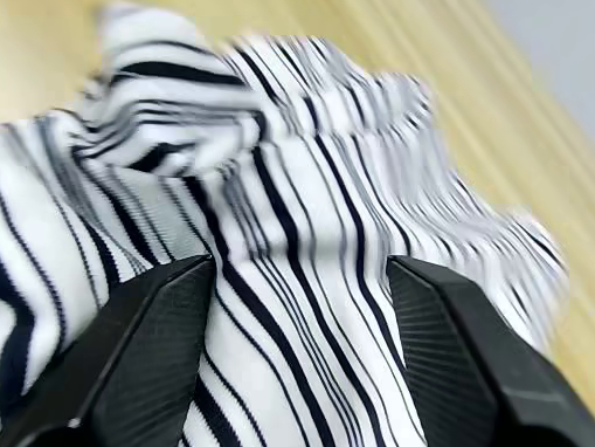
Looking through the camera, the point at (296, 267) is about 4.4 inches away.
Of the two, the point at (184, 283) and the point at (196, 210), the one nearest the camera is the point at (184, 283).
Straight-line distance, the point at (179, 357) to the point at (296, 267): 1.8 inches.
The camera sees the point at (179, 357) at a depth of 3.0 inches.
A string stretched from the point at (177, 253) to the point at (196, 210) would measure 0.5 inches.
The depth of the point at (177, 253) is 3.8 inches.
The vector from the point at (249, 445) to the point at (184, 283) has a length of 1.7 inches.
